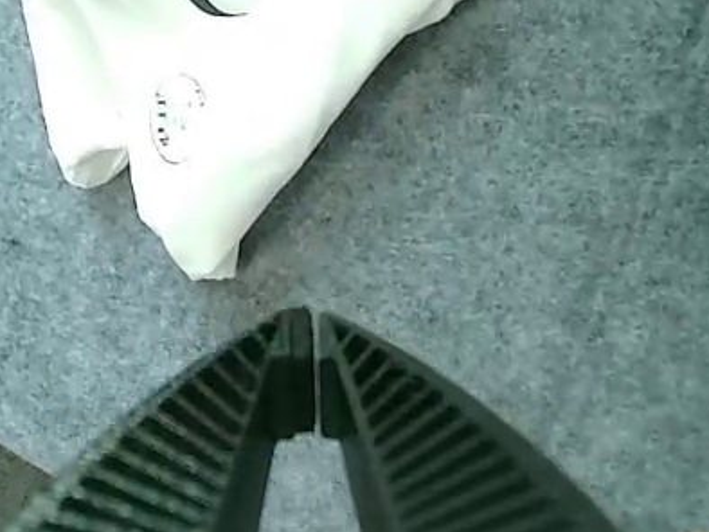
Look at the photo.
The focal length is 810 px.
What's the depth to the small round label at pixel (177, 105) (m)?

0.232

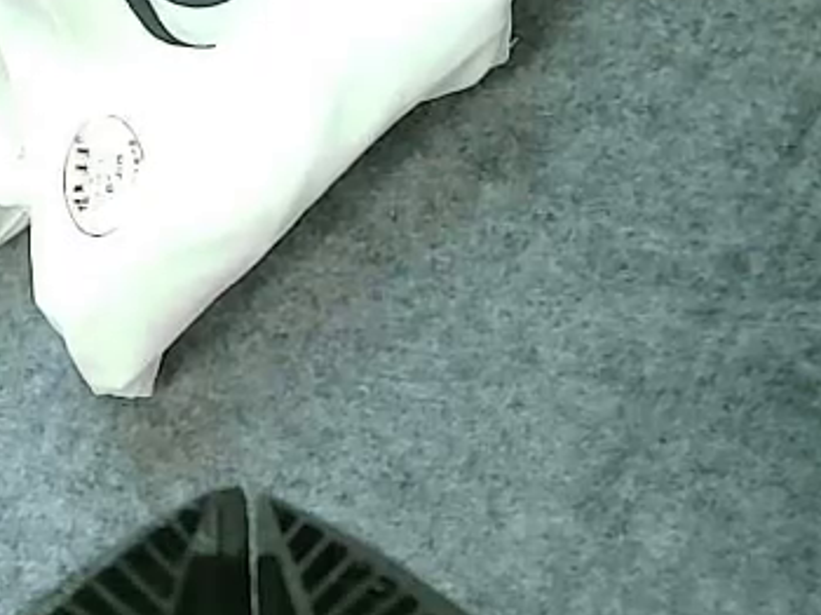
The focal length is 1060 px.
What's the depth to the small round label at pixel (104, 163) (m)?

0.225

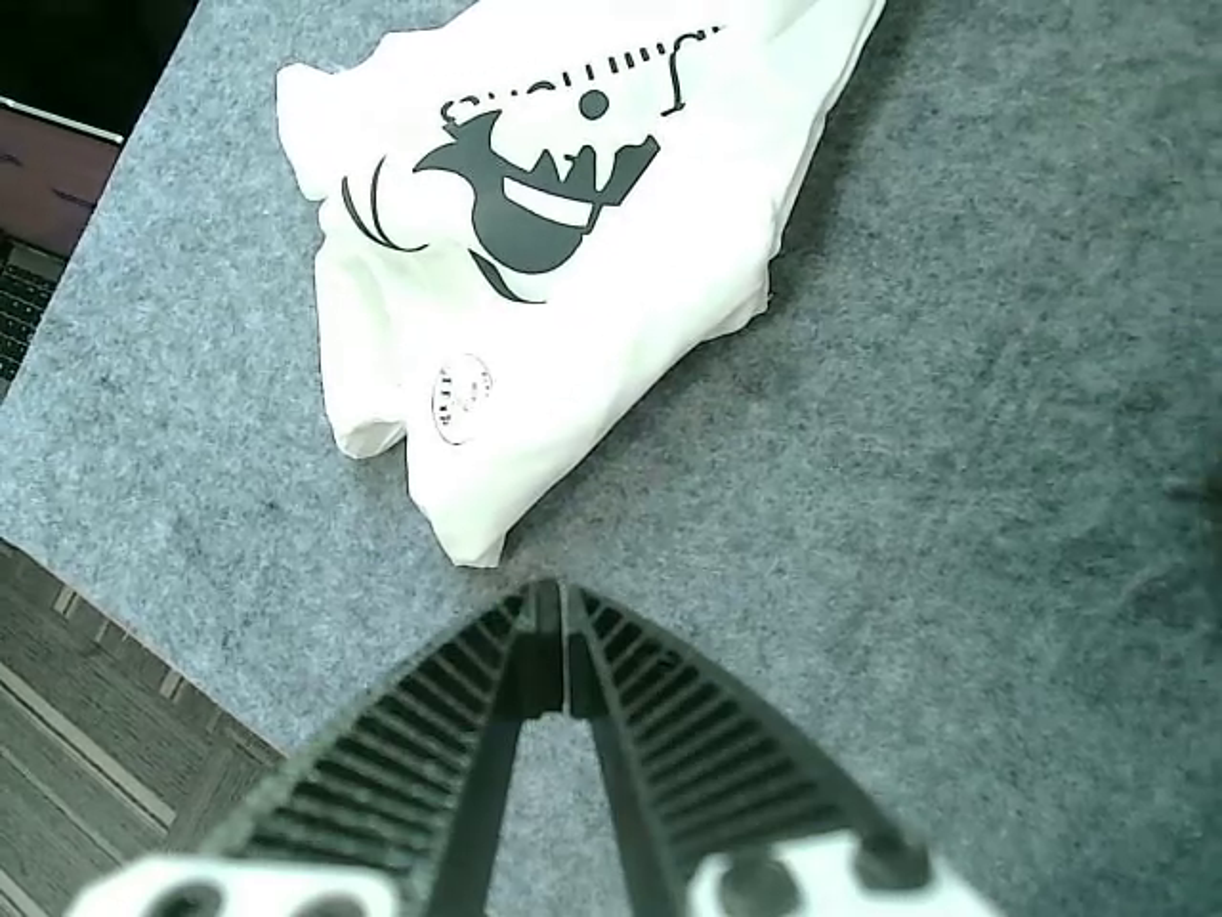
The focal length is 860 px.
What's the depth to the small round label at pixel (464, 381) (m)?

0.243

